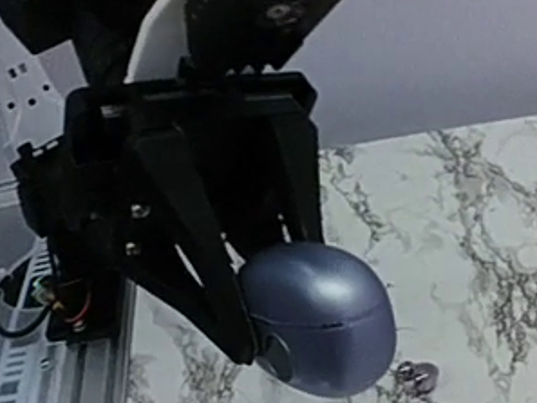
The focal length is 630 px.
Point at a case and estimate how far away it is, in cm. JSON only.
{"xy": [315, 318], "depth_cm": 17.0}
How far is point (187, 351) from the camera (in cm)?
48.7
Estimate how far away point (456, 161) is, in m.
0.68
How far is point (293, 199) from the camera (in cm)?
22.1
